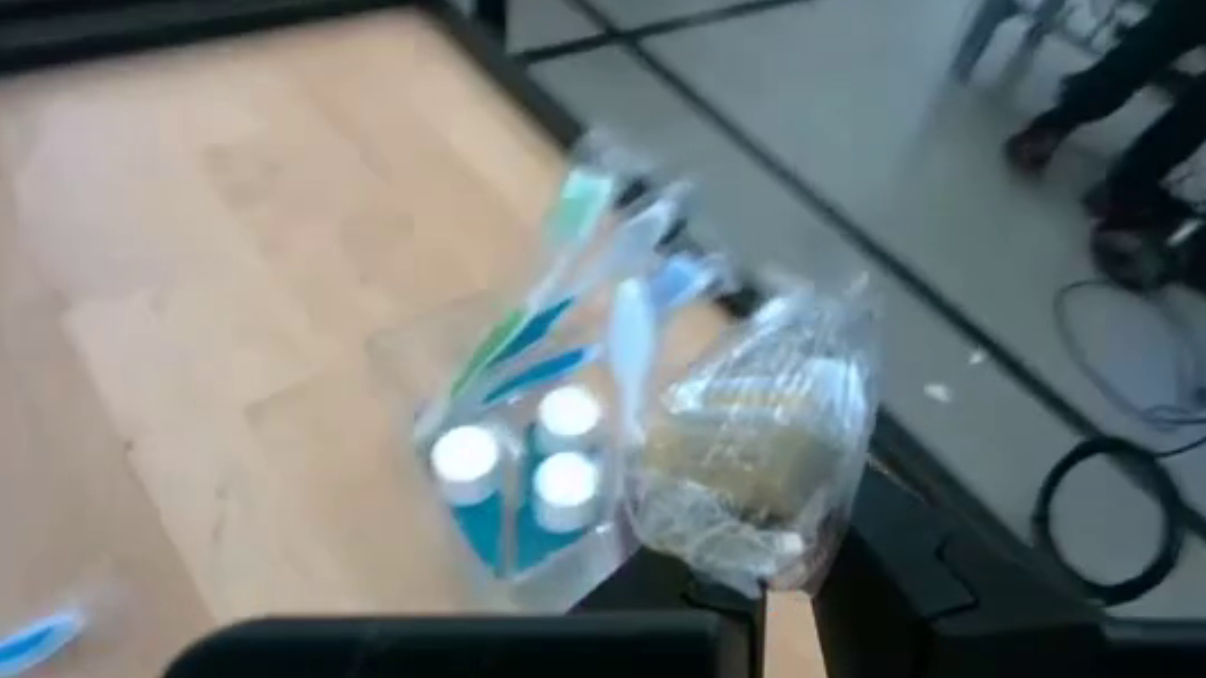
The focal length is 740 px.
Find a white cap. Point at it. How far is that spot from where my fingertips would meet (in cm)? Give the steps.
Where the fingertips would meet: pixel (780, 462), depth ~ 10.9 cm
White cap: pixel (565, 478), depth ~ 26.5 cm
Forward = object depth - fingertip depth = 26.5 - 10.9 = 15.6 cm
Right of the fingertips ~ -6.2 cm
Down from the fingertips ~ 3.3 cm
Straight-line distance = sqrt(forward**2 + right**2 + down**2) = sqrt(15.6**2 + (-6.2)**2 + 3.3**2) = 17.1 cm
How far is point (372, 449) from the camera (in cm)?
35.7
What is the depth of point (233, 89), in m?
0.494
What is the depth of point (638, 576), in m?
0.065
